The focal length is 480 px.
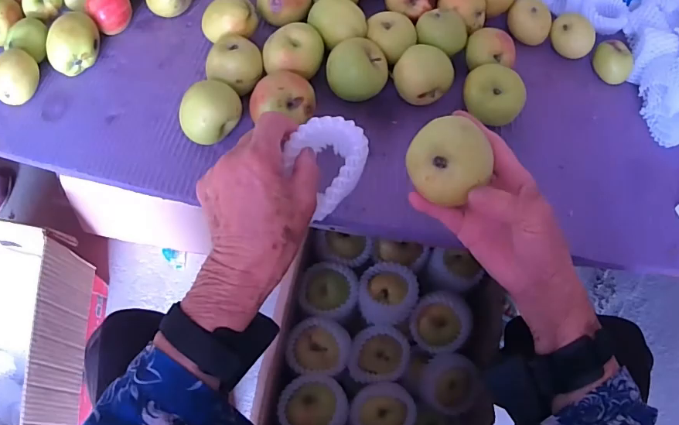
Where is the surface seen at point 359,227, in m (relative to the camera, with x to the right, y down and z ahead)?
(0.018, 0.014, 0.431)

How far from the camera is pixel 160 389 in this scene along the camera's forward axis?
0.29 m

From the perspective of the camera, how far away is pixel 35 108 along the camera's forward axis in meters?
0.47

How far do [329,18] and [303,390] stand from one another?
1.431ft

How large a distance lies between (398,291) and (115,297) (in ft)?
1.78

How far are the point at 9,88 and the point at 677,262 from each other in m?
0.81

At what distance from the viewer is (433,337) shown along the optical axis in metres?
0.62

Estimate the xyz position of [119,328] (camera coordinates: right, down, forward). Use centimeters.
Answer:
(-17.8, 9.9, 35.2)

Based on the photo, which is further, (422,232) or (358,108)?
(358,108)

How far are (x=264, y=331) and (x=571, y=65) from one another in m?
0.49

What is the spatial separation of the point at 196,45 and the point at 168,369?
0.39 metres

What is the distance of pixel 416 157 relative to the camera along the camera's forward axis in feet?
1.08

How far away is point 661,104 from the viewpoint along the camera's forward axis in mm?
502

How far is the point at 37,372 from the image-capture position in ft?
1.71

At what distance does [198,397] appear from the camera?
297 mm

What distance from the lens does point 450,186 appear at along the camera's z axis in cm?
32.4

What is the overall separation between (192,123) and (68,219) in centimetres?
63.8

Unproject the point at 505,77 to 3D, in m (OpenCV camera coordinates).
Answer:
(0.172, -0.136, 0.458)

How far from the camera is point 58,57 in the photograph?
1.484ft
